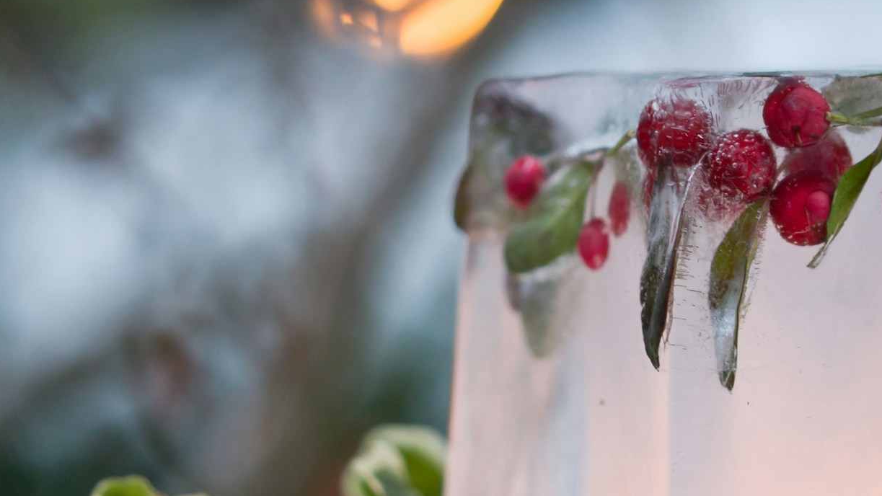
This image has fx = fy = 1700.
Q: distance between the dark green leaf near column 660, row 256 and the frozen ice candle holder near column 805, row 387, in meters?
0.04 m
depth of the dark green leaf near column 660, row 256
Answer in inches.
13 in
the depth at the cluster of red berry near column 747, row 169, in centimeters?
33 cm
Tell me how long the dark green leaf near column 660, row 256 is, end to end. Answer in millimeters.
41 mm
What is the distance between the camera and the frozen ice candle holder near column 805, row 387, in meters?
0.34 m
